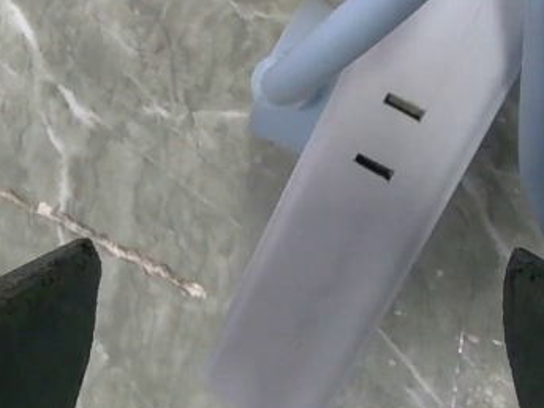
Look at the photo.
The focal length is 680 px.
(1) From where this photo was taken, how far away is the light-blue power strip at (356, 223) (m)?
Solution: 0.134 m from the camera.
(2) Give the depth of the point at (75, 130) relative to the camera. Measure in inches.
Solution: Looks like 10.2 in.
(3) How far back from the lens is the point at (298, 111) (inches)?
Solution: Roughly 5.5 in.
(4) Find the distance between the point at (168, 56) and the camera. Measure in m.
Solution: Looks like 0.241 m.
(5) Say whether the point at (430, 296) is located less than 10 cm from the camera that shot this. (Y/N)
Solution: N
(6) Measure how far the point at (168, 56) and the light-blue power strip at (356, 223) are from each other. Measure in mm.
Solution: About 131 mm.
